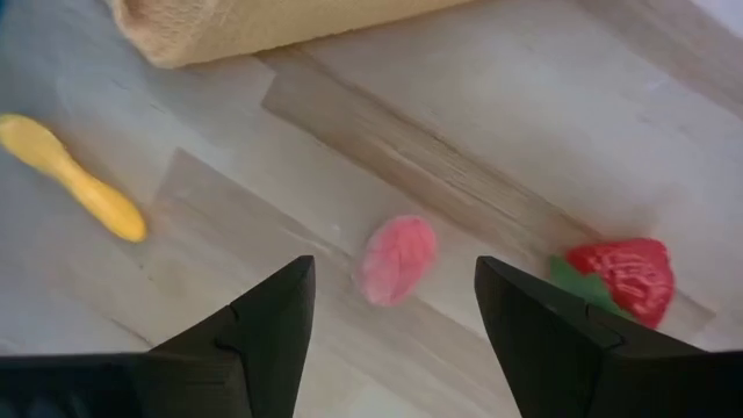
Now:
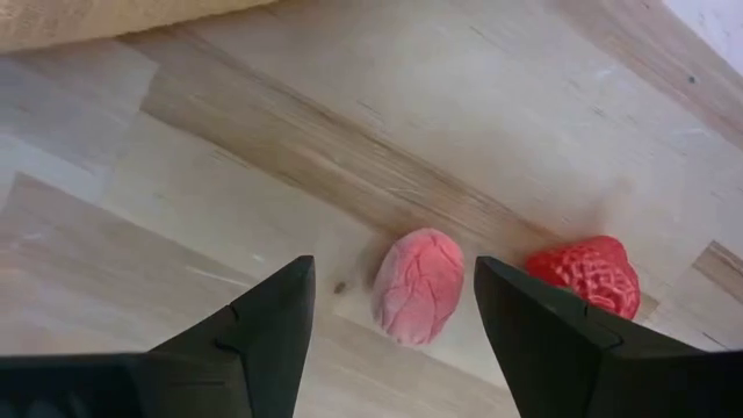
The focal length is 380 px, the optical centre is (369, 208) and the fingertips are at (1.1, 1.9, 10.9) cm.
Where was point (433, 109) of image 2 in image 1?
[487, 113]
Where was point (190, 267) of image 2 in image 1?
[284, 229]
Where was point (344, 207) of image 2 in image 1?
[405, 190]
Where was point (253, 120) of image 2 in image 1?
[341, 116]
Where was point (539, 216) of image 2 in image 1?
[580, 214]
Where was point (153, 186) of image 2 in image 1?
[263, 163]
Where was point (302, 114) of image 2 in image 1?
[377, 113]
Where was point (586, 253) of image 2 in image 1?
[619, 247]
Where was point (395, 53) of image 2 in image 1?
[458, 66]
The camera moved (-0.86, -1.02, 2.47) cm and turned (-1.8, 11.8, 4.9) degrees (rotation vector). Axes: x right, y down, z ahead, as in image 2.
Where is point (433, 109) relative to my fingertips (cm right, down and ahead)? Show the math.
In image 1: (487, 113)
Lens distortion: small
Corrected for the turn = (487, 113) rotated by (1.8, -11.8, -4.9) degrees = (397, 98)
Shift in x = 397 - 433 = -36 px
Pixels from centre = 397 - 369 = 28 px
Depth = (focal length * move right - pixels from centre * move ahead) / shift = (380 * (-0.86) - 28 * 2.47) / (-36) = (-326.8 - 69.16) / (-36) = -395.96 / (-36) = 11.0 cm
Right of the camera = (x - centre x) * depth / focal length = (433 - 369) * 11.0 / 380 = 1.9 cm
Down from the camera = (y - centre y) * depth / focal length = (109 - 208) * 11.0 / 380 = -2.9 cm
From the fingertips = (right, down, depth) - fingertips = (1.9, -2.9, 11.0) - (1.1, 1.9, 10.9) = (0.8, -4.8, 0.1) cm
Is that point where the fingertips would close? no
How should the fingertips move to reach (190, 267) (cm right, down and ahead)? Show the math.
In image 1: (284, 229)
Lens distortion: small
Corrected for the turn = (284, 229) rotated by (1.8, -11.8, -4.9) degrees = (199, 229)
Shift in y = 229 - 267 = -38 px
Pixels from centre = 229 - 208 = 21 px
Depth = (focal length * move down - pixels from centre * move ahead) / shift = (380 * (-1.02) - 21 * 2.47) / (-38) = (-387.6 - 51.87) / (-38) = -439.47 / (-38) = 11.6 cm
Right of the camera = (x - centre x) * depth / focal length = (190 - 369) * 11.6 / 380 = -5.5 cm
Down from the camera = (y - centre y) * depth / focal length = (267 - 208) * 11.6 / 380 = 1.8 cm
From the fingertips = (right, down, depth) - fingertips = (-5.5, 1.8, 11.6) - (1.1, 1.9, 10.9) = (-6.6, -0.1, 0.7) cm
Is that point where the fingertips would close? no
